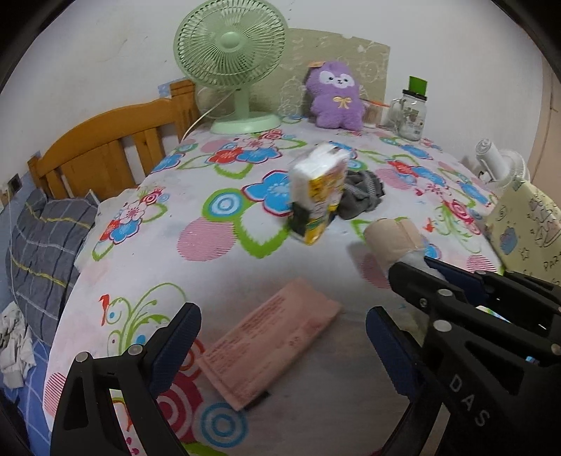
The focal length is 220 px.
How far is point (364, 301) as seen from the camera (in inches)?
5.65

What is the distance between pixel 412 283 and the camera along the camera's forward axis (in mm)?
100

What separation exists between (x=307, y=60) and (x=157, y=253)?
0.60 m

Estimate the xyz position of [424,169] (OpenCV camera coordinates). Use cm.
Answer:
(26.5, -14.1, 32.2)

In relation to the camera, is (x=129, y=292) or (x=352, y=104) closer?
(x=129, y=292)

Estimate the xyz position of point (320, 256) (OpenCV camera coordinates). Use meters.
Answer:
(0.031, 0.009, 0.174)

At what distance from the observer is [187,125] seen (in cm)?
50.5

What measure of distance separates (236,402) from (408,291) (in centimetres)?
10.9

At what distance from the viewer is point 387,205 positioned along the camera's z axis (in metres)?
0.23

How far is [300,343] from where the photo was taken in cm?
11.5

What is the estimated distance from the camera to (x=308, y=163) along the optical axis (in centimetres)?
13.6

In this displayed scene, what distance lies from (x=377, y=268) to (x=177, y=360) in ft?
0.51

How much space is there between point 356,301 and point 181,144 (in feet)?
1.45

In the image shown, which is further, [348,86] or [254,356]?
[348,86]

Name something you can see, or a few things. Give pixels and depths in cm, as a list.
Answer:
- rolled cloth (392,241): 12.5 cm
- yellow tissue pack (317,196): 14.0 cm
- flowery cloth (217,196): 23.5 cm
- flat pink pack (270,345): 11.4 cm

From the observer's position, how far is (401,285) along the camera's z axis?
0.358 ft

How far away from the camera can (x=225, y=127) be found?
1.367ft

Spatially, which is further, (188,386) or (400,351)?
(188,386)
